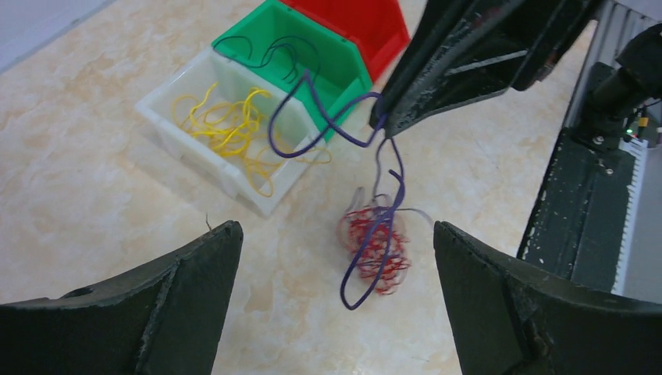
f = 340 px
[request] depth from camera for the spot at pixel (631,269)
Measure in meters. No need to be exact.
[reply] approx. 0.44 meters
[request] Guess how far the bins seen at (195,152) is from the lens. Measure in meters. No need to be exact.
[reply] approx. 0.36 meters
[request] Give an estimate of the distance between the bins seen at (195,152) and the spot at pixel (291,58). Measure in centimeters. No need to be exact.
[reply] approx. 24 centimeters
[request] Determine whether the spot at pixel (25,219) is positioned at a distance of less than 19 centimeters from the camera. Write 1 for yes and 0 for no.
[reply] 0
